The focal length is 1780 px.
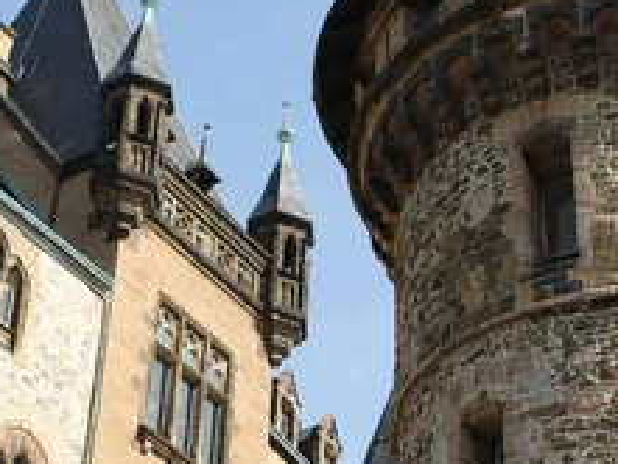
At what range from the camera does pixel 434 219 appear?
17611 millimetres

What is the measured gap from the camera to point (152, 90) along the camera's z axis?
30.3m

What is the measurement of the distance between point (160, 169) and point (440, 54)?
13.1 meters

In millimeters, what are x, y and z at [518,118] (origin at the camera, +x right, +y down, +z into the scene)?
(2001, -1082, 17144)

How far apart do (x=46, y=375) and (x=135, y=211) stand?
12.1 ft

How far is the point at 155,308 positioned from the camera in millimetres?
29725

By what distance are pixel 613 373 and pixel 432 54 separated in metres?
4.40

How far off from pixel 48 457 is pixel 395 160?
10.2m

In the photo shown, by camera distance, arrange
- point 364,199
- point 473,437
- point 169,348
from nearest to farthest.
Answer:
point 473,437 → point 364,199 → point 169,348

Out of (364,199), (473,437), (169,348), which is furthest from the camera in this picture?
(169,348)

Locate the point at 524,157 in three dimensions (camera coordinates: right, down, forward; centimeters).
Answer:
(204, -70, 1705)

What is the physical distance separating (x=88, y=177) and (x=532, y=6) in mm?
14068

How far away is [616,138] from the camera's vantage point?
1654 cm

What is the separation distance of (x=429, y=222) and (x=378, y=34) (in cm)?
289

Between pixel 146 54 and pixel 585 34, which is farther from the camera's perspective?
pixel 146 54

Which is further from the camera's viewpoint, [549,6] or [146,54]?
[146,54]

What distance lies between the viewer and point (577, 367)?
1526cm

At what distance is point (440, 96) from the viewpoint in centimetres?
1776

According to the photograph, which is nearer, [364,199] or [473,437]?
[473,437]

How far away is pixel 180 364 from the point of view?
2993 cm

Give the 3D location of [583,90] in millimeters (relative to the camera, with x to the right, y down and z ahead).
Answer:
(2584, -1333, 16971)

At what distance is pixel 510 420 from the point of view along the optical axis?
15.3 metres

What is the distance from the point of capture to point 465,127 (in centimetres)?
1769
